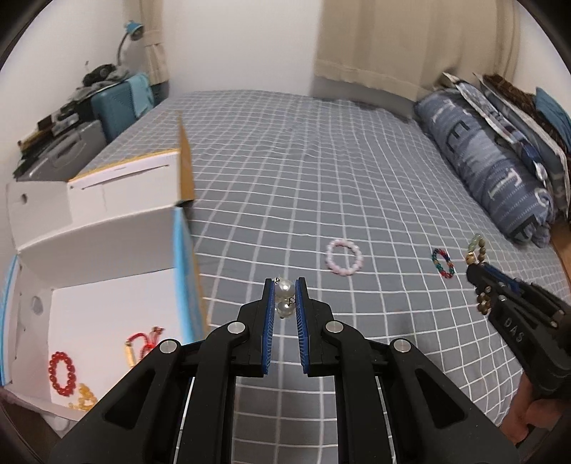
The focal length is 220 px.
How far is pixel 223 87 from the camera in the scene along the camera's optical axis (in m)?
0.982

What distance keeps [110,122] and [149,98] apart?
0.306 m

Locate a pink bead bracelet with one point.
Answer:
(344, 257)

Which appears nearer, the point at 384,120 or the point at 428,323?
the point at 428,323

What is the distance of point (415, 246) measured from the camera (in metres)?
0.393

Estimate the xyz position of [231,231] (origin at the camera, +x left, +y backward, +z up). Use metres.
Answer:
(0.094, -0.383, 0.005)

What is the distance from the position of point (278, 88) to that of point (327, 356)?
4.028ft

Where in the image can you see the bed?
[321,171]

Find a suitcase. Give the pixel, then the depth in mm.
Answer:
(121, 104), 685 mm

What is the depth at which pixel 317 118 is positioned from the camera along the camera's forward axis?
0.852 m

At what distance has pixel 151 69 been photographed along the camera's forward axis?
2.459 ft

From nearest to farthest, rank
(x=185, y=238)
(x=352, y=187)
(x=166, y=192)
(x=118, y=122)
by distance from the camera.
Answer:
(x=185, y=238) → (x=166, y=192) → (x=352, y=187) → (x=118, y=122)

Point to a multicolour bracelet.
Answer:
(443, 263)

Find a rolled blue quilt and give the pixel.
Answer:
(492, 168)

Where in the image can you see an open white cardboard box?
(100,228)

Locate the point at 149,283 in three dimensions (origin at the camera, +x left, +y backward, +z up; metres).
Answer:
(0.208, -0.288, -0.076)

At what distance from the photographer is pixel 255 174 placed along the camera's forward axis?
20.87 inches

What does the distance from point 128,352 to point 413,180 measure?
0.810 m

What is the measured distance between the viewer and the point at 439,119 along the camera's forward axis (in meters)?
0.723

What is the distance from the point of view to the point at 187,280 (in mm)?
198

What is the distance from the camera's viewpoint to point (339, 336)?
6.9 centimetres

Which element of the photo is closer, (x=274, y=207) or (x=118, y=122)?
(x=274, y=207)

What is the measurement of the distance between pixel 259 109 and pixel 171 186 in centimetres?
63.8
